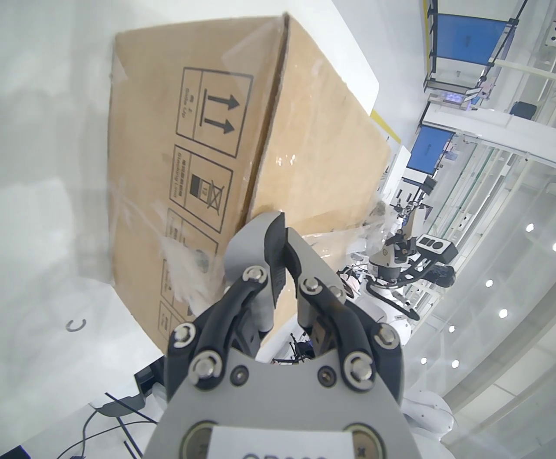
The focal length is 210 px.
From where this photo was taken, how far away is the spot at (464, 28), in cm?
247.1cm
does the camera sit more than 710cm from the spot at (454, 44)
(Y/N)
N
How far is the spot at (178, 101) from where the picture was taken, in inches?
4.5in
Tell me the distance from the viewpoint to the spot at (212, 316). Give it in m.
0.073m
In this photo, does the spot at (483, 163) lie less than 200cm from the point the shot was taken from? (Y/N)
N
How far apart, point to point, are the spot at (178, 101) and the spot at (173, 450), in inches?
5.7in
